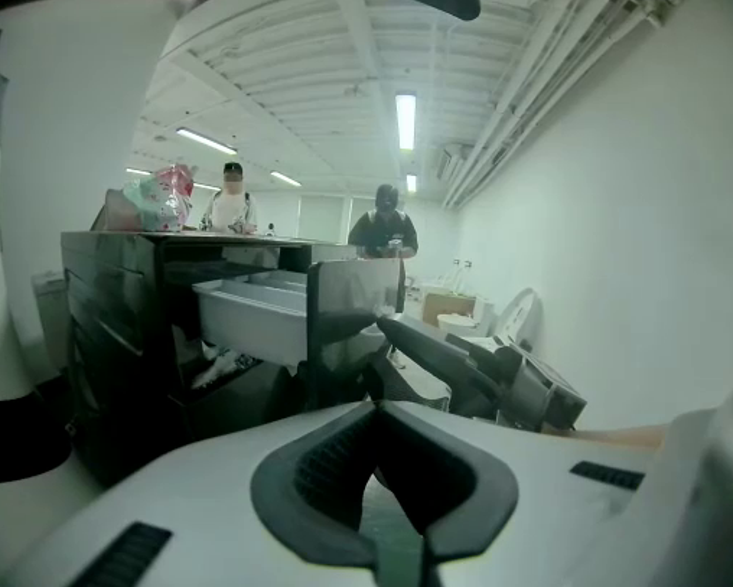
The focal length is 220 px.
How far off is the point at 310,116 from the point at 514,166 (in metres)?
2.79

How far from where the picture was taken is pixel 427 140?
258.6cm

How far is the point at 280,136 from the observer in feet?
9.44

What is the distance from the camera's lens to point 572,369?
108.0cm

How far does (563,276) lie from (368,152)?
320.9 cm

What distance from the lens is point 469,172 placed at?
3.01 meters

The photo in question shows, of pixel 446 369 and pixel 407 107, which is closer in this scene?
pixel 446 369

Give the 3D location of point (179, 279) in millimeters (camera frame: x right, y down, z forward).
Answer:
(-154, -12, 150)

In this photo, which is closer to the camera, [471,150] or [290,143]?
[471,150]

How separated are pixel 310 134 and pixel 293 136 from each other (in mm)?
284

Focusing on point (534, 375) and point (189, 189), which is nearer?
point (534, 375)

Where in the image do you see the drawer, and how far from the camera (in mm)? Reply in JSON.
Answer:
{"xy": [254, 312], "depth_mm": 163}

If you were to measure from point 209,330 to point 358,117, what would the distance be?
311.5 centimetres

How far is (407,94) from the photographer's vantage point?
172.8cm

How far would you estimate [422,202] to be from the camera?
4.53 meters

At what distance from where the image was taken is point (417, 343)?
16.4 centimetres

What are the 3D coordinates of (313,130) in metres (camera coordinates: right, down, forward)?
(-0.782, -2.369, 2.716)

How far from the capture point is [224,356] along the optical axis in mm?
200
